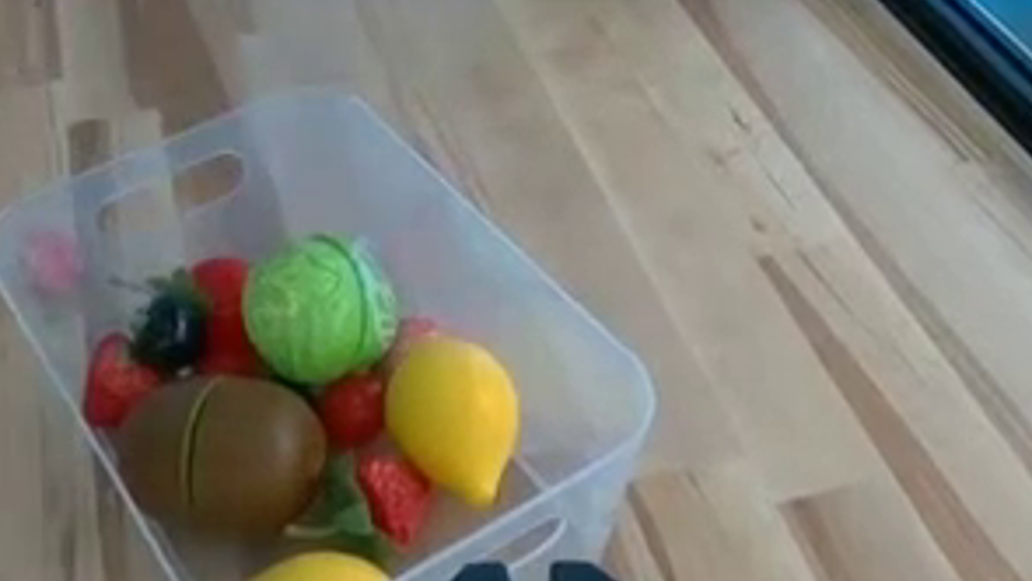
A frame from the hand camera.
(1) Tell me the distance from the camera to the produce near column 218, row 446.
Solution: 35.2 centimetres.
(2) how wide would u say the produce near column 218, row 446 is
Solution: 4.7 centimetres.
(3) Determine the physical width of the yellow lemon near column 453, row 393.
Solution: 4.1 centimetres.
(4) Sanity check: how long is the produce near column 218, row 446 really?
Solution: 6.6 centimetres.
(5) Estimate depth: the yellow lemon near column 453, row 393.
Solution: 32.9 centimetres.
